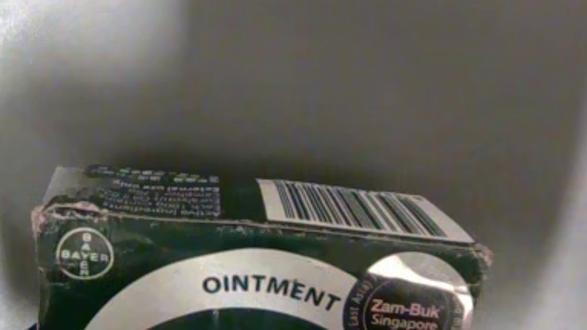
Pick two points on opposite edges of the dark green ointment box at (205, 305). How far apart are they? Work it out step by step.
Real size ≈ 6.0 cm
Edges: (40, 305), (472, 305)
Size in the image = 472 − 40 = 432 px
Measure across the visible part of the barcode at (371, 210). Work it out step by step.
Real size ≈ 2.9 cm
Edges: (263, 198), (451, 220)
Size in the image = √((451 − 263)² + (220 − 198)²) = 189 px
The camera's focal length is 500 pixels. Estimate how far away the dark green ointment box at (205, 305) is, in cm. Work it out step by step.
Depth = focal length × real size ÷ size in the image = 500 × 6.0 ÷ 432 = 6.9 cm
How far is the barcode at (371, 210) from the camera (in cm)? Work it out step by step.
Depth = focal length × real size ÷ size in the image = 500 × 2.9 ÷ 189 = 7.7 cm
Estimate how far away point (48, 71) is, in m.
0.086
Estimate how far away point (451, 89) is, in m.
0.095
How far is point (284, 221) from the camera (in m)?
0.068
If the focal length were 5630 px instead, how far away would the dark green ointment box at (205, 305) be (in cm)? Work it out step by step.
Depth = focal length × real size ÷ size in the image = 5630 × 6.0 ÷ 432 = 78.2 cm
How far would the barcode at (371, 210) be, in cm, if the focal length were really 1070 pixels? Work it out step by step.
Depth = focal length × real size ÷ size in the image = 1070 × 2.9 ÷ 189 = 16.4 cm
